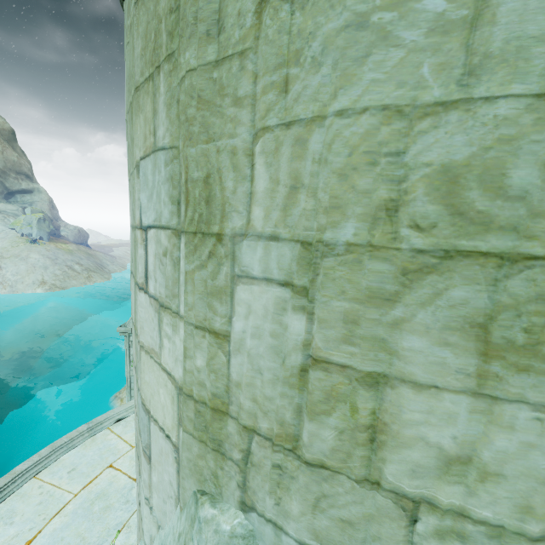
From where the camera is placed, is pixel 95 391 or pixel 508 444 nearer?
pixel 508 444

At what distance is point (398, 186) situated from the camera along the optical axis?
77 cm

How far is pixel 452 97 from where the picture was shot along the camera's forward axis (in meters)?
0.70

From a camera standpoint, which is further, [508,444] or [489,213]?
[508,444]

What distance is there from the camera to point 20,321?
34.2 metres

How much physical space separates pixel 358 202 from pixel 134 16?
1643 mm

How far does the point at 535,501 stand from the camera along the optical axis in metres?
0.75

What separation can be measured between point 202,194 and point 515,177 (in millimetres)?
1007

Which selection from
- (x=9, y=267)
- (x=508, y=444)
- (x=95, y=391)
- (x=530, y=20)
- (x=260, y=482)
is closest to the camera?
(x=530, y=20)

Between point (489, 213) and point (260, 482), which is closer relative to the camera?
point (489, 213)

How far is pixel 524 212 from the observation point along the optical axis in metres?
0.68

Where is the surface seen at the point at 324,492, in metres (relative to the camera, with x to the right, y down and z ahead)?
(0.18, 0.79, 0.98)

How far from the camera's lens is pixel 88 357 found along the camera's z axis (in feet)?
83.4

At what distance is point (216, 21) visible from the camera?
39.9 inches

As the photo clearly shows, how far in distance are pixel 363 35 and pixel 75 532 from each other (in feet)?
26.9

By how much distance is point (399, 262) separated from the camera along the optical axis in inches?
31.2

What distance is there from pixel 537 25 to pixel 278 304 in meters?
0.96

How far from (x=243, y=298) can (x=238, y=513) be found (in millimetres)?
969

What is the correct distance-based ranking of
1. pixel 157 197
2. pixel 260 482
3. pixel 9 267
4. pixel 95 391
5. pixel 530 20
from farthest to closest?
1. pixel 9 267
2. pixel 95 391
3. pixel 157 197
4. pixel 260 482
5. pixel 530 20

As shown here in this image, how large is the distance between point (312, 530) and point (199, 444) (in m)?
0.59

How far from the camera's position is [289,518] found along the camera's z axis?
105 centimetres

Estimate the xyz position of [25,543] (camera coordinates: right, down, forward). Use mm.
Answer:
(-4518, 4953, 4977)

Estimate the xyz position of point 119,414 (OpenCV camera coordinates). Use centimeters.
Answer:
(-463, 429, 825)
